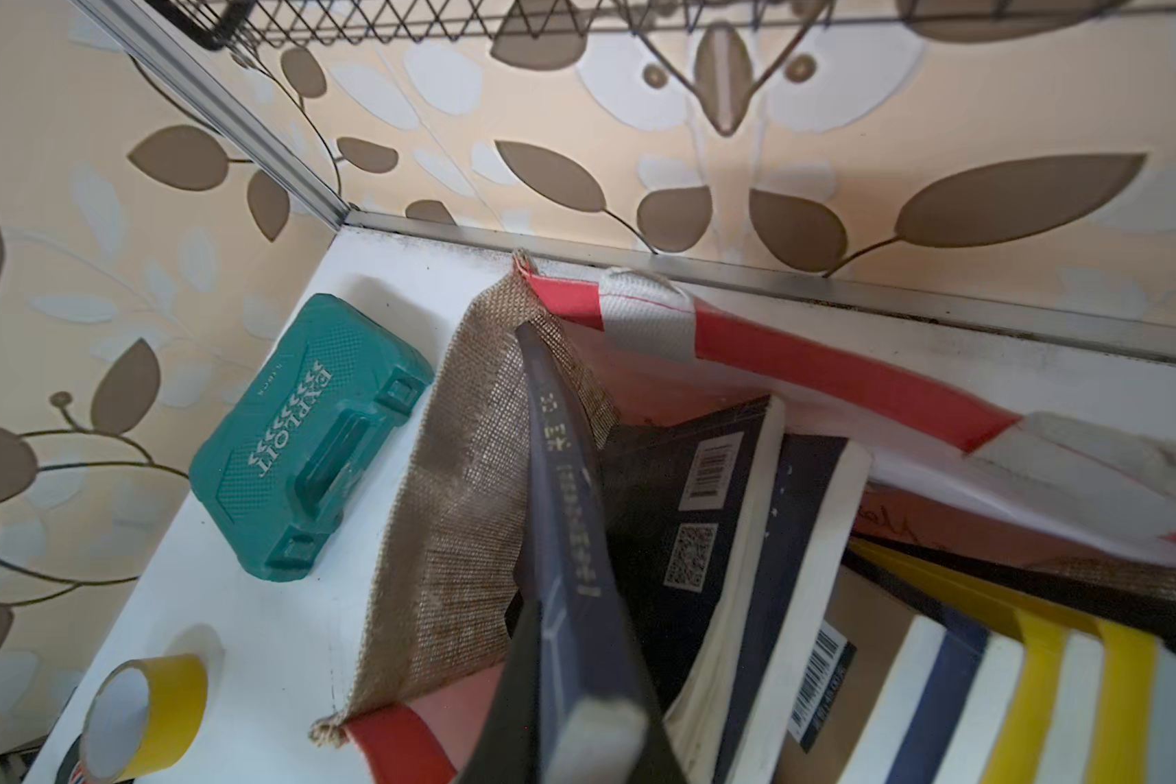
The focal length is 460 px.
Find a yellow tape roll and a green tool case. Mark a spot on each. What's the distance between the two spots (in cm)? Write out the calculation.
Yellow tape roll: at (149, 704), depth ≈ 43.4 cm
Green tool case: at (313, 433), depth ≈ 47.9 cm
Gap in the image plane ≈ 26.7 cm
Depth gap = 47.9 − 43.4 = 4.5 cm
Distance = √(gap in the image plane² + depth gap²) = √(26.7² + 4.5²) = 27.1 cm
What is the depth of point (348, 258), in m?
0.670
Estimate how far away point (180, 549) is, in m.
0.565
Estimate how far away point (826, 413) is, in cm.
17.1
